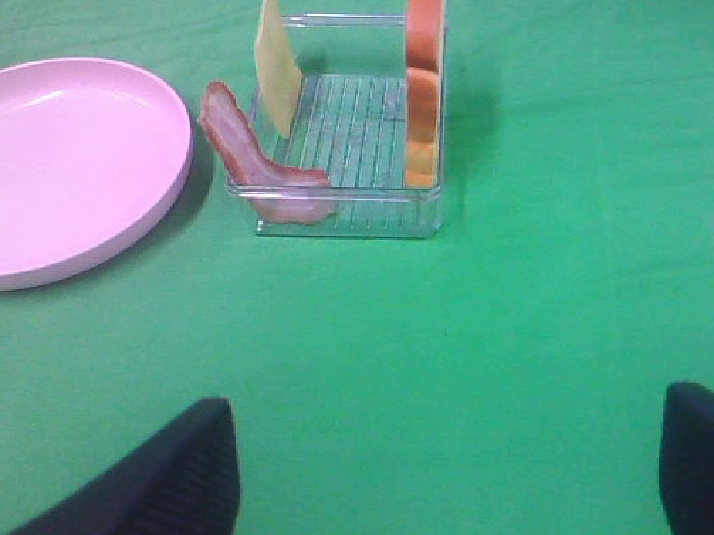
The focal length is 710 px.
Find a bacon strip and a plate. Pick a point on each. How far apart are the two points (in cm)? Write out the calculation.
Bacon strip: pixel (230, 135), depth ≈ 43.7 cm
Plate: pixel (88, 135), depth ≈ 51.7 cm
Gap across the image ≈ 12.6 cm
Depth gap = 51.7 - 43.7 = 8.0 cm
Distance = √(gap across the image² + depth gap²) = √(12.6² + 8.0²) = 14.9 cm
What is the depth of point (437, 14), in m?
0.413
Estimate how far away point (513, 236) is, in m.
0.472
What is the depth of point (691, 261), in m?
0.458
